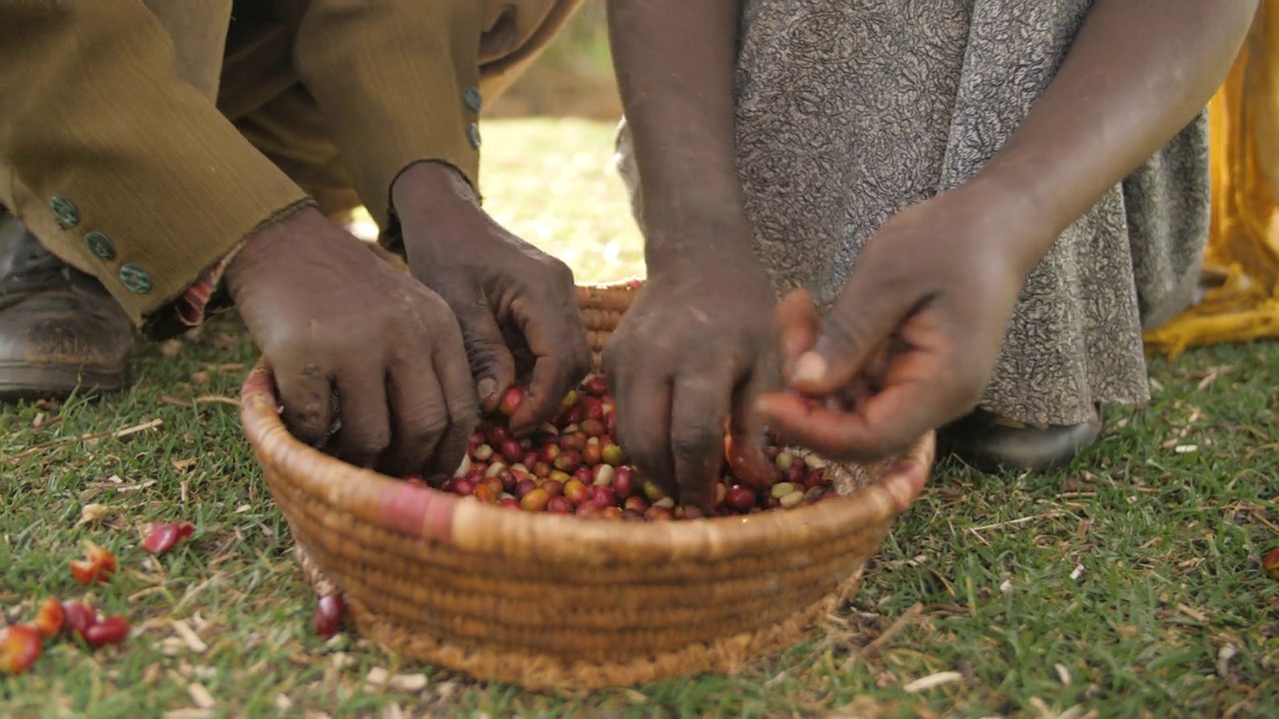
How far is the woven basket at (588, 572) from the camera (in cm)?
89.8
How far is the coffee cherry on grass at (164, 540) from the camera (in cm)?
99.6
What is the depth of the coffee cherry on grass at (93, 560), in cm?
96.4
